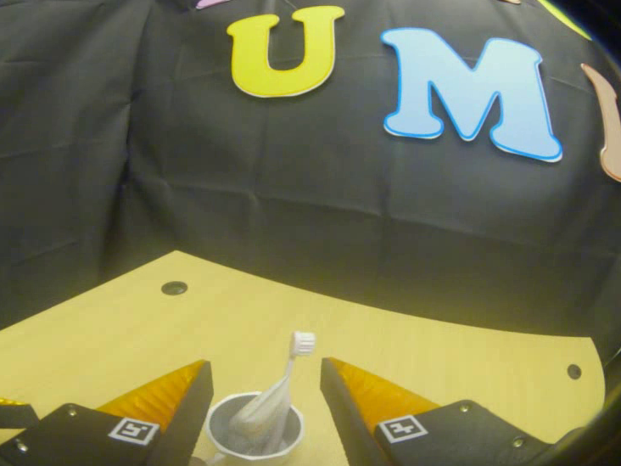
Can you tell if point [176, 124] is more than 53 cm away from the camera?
Yes.

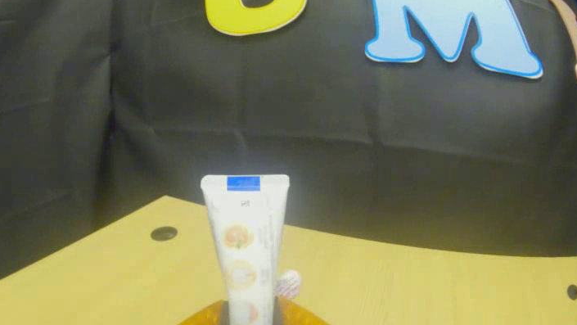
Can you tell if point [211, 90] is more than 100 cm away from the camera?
No.

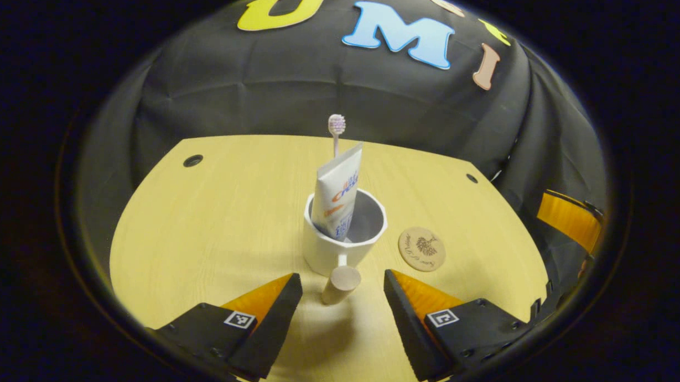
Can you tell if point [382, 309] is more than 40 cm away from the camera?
No.

